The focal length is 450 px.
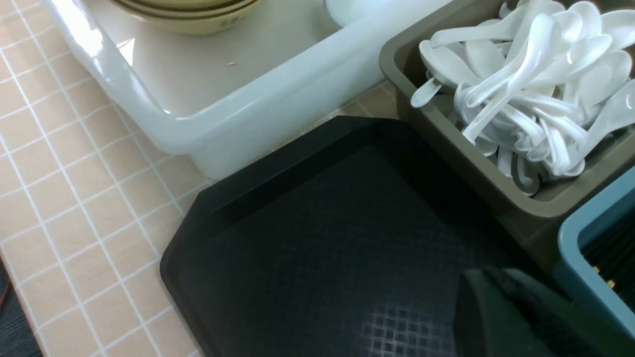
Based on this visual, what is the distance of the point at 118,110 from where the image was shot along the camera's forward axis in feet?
1.691

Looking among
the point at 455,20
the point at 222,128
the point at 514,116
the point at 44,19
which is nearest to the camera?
the point at 222,128

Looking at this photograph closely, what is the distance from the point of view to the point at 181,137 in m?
0.335

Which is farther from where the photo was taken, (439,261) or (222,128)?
(439,261)

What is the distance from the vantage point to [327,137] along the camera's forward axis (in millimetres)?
477

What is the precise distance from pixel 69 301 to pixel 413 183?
1.177 feet

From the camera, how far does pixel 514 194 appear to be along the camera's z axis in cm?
39.0

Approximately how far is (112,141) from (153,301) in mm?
188

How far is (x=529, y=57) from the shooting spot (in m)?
0.430

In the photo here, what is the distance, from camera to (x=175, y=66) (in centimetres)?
54.3

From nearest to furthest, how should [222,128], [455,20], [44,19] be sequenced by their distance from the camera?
[222,128]
[455,20]
[44,19]

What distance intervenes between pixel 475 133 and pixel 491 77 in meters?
0.055

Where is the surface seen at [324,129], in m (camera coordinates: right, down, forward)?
(-0.002, -0.061, 0.481)

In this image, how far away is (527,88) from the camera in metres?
0.432

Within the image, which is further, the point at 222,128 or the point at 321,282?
the point at 321,282

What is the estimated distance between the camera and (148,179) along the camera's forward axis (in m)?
0.480

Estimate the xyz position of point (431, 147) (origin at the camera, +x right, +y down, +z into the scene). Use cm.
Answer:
(11.4, -4.3, 48.9)

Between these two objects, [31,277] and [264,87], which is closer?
[264,87]

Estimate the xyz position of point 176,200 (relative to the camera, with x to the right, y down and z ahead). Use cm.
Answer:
(-15.7, 1.4, 47.1)

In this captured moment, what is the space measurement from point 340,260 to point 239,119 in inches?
6.97

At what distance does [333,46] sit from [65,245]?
0.323 m

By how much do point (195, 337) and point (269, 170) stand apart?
0.172 meters

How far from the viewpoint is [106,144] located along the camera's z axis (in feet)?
1.627
